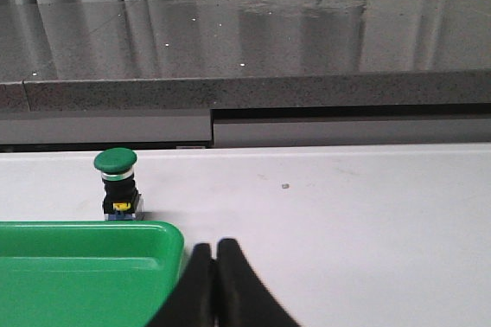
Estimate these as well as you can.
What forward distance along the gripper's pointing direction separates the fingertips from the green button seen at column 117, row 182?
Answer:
Around 249 mm.
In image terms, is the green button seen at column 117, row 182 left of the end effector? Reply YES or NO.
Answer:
YES.
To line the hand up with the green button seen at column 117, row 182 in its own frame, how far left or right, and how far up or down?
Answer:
Left: 88 mm, down: 83 mm.
